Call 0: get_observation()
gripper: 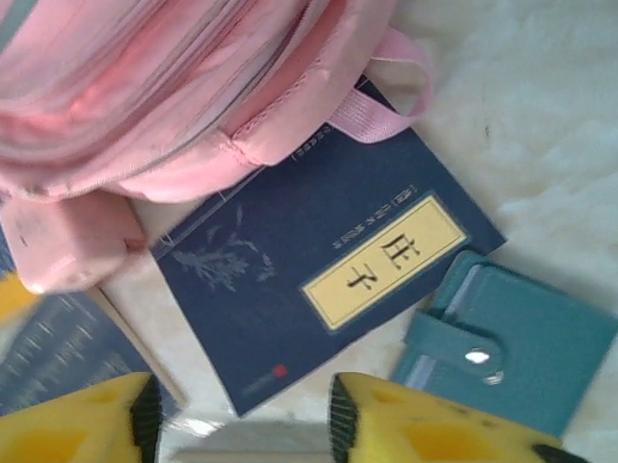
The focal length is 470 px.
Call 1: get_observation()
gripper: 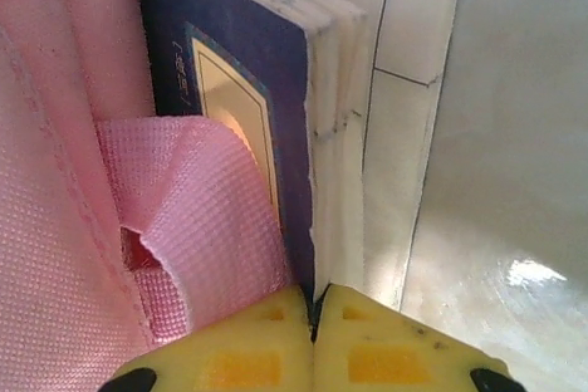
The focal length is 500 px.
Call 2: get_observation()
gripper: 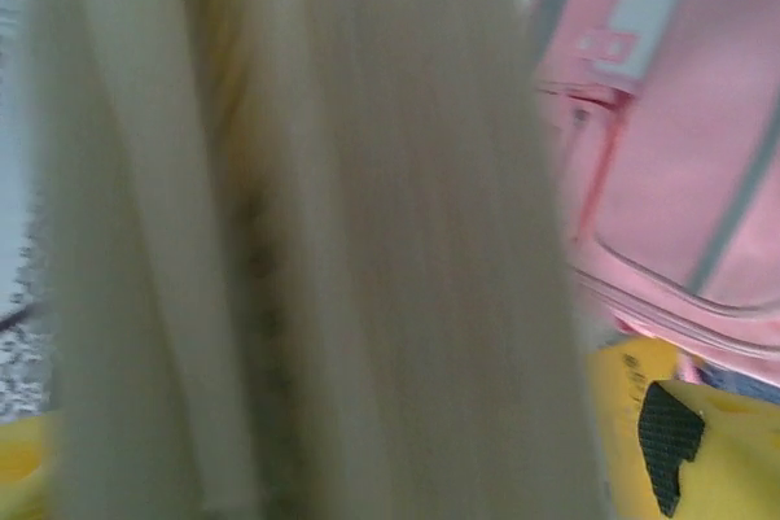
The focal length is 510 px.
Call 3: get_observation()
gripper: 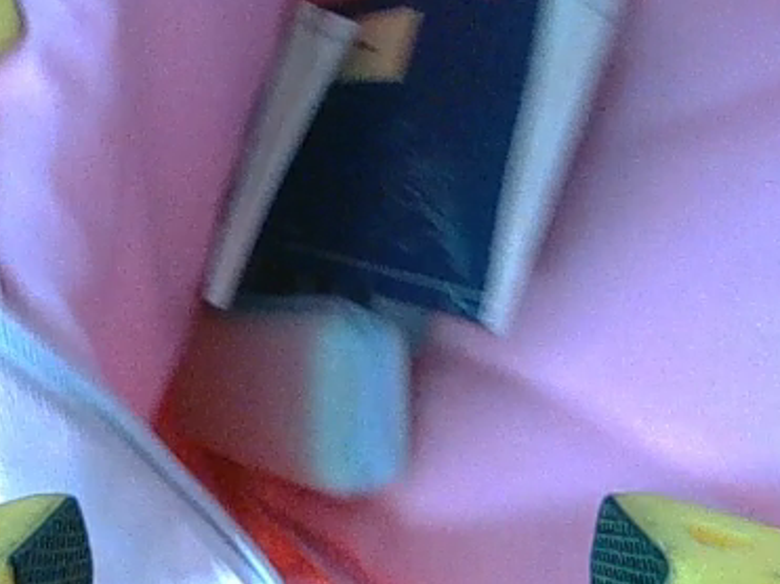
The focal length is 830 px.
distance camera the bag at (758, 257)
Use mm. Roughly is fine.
233
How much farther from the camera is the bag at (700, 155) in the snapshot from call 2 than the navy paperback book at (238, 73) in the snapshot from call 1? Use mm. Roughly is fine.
213
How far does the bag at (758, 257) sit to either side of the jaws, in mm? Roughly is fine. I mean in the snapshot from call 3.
right 119
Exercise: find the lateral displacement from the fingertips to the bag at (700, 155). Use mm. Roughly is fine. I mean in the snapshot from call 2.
right 171
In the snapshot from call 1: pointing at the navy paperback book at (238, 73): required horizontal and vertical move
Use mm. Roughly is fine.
left 14; up 42
